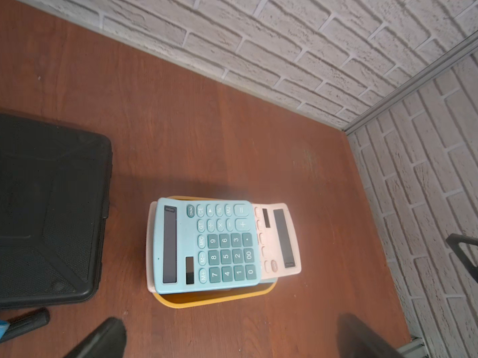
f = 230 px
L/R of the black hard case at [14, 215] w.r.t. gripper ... Left
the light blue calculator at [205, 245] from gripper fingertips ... 233 millimetres
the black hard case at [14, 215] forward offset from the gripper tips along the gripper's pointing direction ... 166 millimetres
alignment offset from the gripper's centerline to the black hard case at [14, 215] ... 259 millimetres left and 51 millimetres down
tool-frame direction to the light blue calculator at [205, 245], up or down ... Down
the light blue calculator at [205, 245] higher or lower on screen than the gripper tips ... Higher
